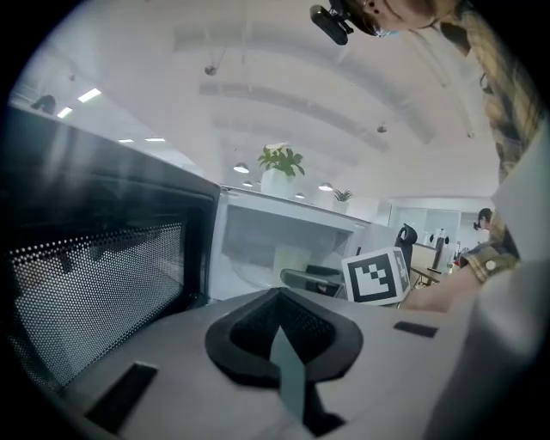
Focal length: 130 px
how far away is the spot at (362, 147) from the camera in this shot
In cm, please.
316.4 centimeters
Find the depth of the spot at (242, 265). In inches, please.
14.6 inches
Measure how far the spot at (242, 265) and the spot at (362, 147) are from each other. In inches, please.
177.9 inches
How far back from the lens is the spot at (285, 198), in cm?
30.6 centimeters
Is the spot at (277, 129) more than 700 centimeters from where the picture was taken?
No
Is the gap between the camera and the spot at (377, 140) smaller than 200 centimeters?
No
